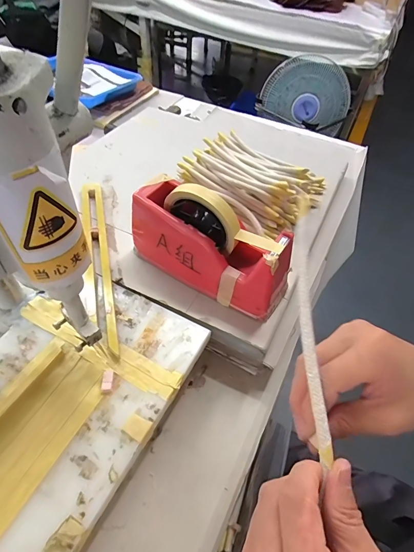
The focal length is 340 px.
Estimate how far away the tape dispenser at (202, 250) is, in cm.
39.8
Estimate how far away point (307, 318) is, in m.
0.248
